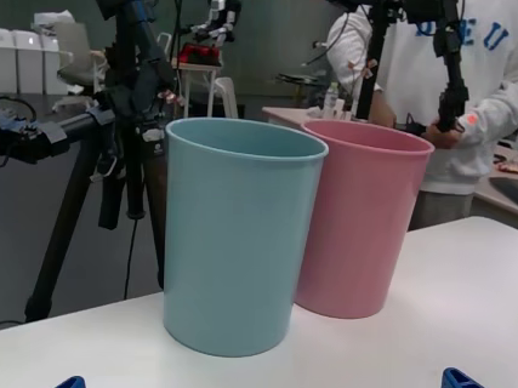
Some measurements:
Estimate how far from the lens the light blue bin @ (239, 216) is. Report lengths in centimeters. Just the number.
40.0
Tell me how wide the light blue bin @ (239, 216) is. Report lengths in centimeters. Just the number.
13.2
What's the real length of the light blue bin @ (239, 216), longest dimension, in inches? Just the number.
9.7
